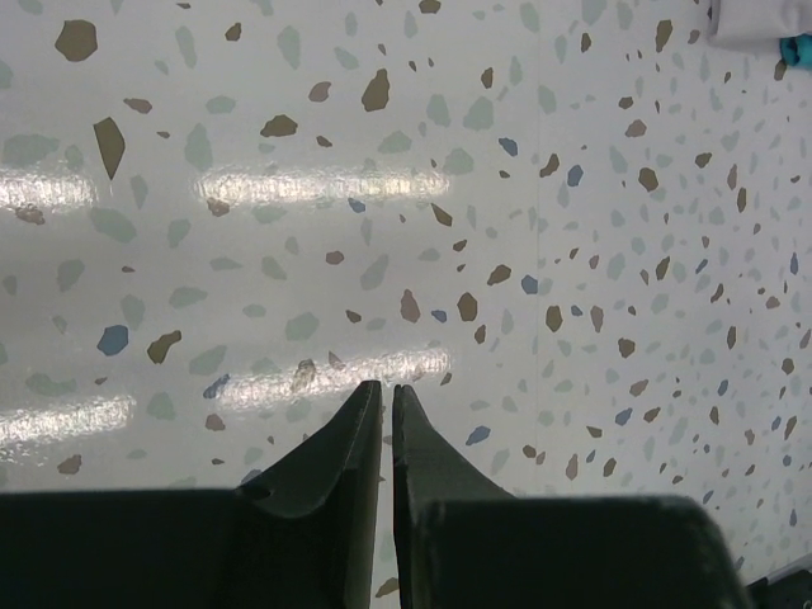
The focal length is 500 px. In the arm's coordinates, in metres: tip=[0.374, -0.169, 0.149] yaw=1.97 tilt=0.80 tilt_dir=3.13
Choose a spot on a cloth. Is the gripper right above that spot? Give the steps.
Cloth: pixel (740, 22)
Where the gripper would land: (299, 323)
Offset right in the image ≈ 0.327 m
Offset up in the image ≈ 0.212 m
Image right, in the arm's axes = (cos(yaw), sin(yaw)) = (cos(1.97), sin(1.97)) = (-0.389, 0.921)
Image up, in the arm's axes = (-sin(yaw), cos(yaw)) = (-0.921, -0.389)
Move = offset right × image right + offset up × image up = 0.327 × (-0.389, 0.921) + 0.212 × (-0.921, -0.389) = (-0.322, 0.219) m
New position = tip + move = (0.374, -0.169) + (-0.322, 0.219) = (0.052, 0.050) m
Distance to move = √((-0.322)² + 0.219²) = 0.389 m
Lined up (within 0.02 m)? 0.389 ≥ 0.02, so no
